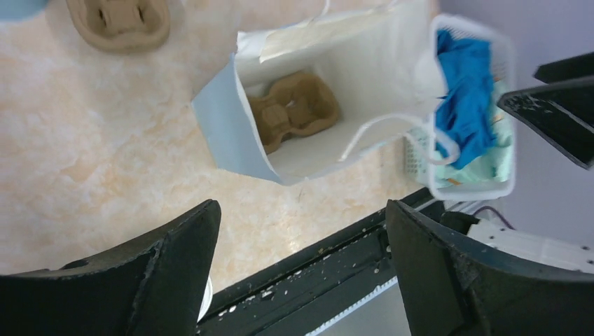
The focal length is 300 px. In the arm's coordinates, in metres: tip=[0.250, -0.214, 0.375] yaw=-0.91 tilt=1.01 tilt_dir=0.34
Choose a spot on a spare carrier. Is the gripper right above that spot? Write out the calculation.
Spare carrier: at (120, 24)
Where the gripper would land: (199, 193)
Gap right in the picture ≈ -0.112 m
Gap up in the picture ≈ 0.223 m
Picture right, in the arm's axes = (cos(yaw), sin(yaw)) = (cos(-0.91), sin(-0.91)) = (0.614, -0.790)
Picture up, in the arm's axes = (-sin(yaw), cos(yaw)) = (0.790, 0.614)
Move = gap right × picture right + gap up × picture up = -0.112 × (0.614, -0.790) + 0.223 × (0.790, 0.614) = (0.107, 0.225) m
Goal = tip + move = (0.250, -0.214) + (0.107, 0.225) = (0.357, 0.011) m
Length of the move = √(0.107² + 0.225²) = 0.249 m
Lined up (within 0.02 m)? 0.249 ≥ 0.02, so no
